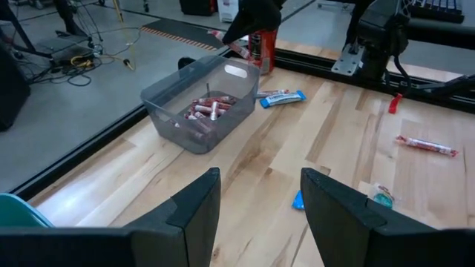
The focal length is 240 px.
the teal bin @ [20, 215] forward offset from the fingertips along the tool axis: 11.7 cm.
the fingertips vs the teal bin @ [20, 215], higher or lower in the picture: Higher.
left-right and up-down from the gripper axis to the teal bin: 25.0 cm to the left, then 11.5 cm down.
